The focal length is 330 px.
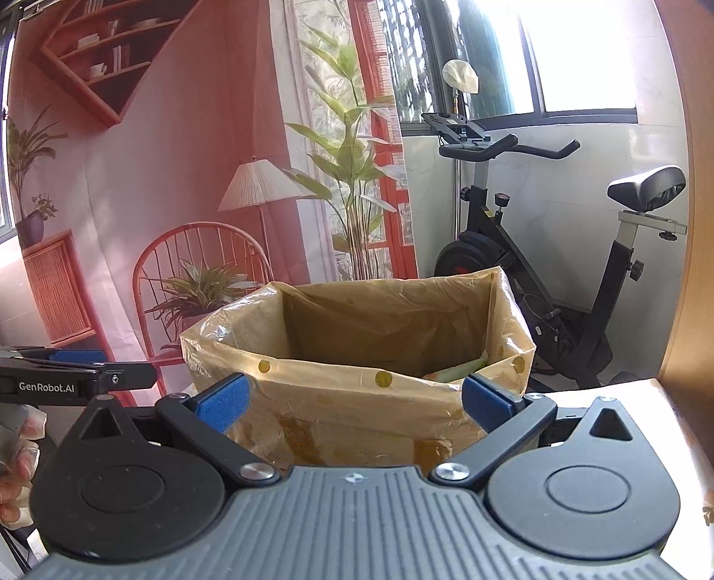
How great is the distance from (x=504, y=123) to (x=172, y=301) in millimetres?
1520

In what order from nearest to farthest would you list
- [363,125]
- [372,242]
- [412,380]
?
1. [412,380]
2. [363,125]
3. [372,242]

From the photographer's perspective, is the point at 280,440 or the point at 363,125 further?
the point at 363,125

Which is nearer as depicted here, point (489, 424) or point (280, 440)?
point (489, 424)

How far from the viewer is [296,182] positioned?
0.907m

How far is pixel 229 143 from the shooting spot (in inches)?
31.19

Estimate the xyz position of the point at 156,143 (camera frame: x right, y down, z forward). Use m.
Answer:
(-0.520, -0.397, 0.700)

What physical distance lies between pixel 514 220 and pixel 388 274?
0.656m

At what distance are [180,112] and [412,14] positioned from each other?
1.462m

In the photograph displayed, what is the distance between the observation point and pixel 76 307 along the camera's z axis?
0.692 meters

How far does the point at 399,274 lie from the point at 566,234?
0.676 m

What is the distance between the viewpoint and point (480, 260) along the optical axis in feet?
3.856

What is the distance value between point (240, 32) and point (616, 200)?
1125 millimetres

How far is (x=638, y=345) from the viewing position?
85.2 centimetres

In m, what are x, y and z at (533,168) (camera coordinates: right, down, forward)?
(0.718, -0.501, 1.128)

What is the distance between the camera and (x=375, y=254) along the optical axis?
3.555 ft

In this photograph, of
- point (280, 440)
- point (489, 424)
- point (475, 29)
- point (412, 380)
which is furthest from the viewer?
point (475, 29)

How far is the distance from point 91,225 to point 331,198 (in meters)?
0.709

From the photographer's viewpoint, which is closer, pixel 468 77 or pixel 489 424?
pixel 489 424

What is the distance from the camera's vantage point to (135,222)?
732 millimetres

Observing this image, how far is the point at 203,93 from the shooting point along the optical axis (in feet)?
2.349

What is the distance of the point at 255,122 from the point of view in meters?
0.805

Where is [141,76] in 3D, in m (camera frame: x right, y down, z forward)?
(-0.574, -0.589, 0.616)
